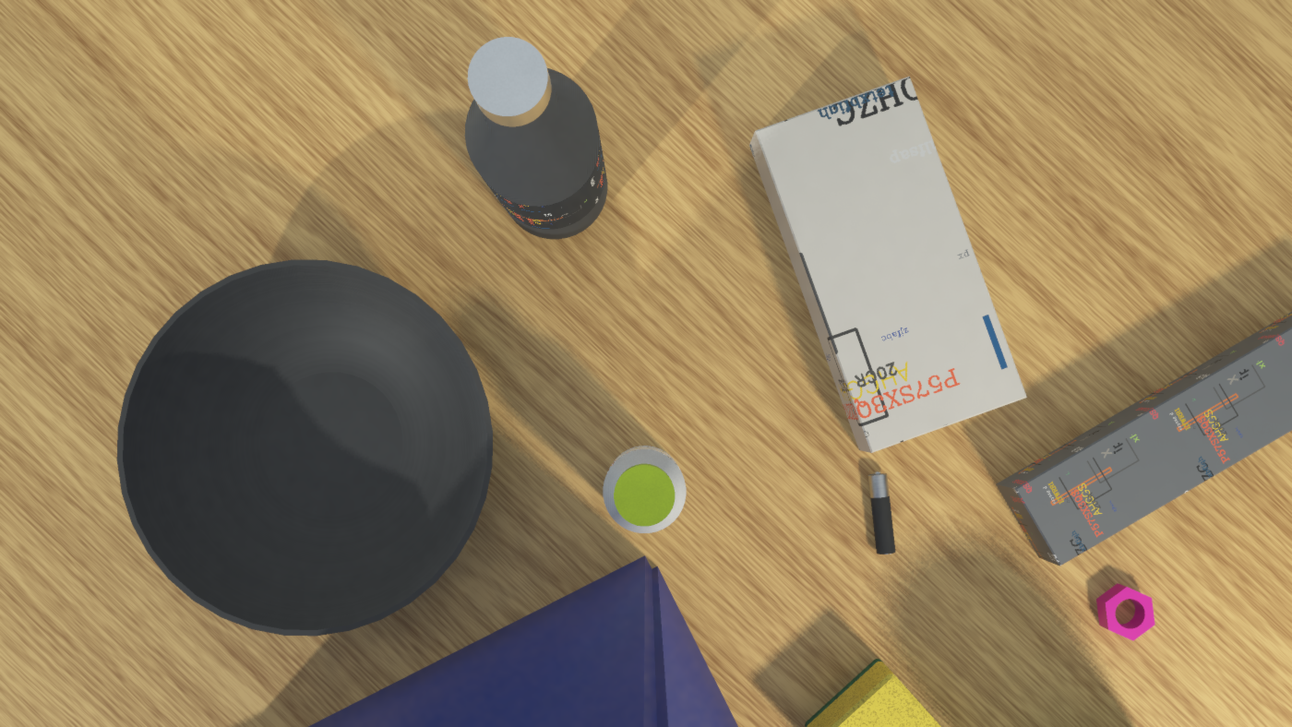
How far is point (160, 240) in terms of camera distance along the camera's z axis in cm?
68.2

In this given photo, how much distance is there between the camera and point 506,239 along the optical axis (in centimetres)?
68.2

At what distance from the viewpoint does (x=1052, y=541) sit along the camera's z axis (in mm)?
641

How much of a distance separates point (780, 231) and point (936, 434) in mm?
144

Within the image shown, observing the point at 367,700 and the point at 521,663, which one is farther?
the point at 367,700

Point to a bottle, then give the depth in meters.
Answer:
(644, 490), 0.591 meters

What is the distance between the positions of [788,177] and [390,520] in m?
0.29

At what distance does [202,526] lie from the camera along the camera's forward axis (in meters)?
0.65

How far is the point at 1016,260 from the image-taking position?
26.83 inches

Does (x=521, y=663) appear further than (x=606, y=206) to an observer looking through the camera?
No

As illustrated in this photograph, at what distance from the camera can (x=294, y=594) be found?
0.65 meters

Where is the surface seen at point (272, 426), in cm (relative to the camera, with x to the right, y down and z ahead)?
(-20.8, 3.5, 67.5)

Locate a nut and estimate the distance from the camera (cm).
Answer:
[1139, 618], 66.7 cm

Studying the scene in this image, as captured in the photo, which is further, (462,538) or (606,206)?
(606,206)

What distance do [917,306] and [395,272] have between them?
289 millimetres

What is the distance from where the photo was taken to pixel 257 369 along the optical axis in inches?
26.41

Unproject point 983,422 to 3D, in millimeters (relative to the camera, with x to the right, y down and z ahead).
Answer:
(189, 33, 679)

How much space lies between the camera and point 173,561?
0.63 metres

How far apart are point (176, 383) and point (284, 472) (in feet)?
0.25
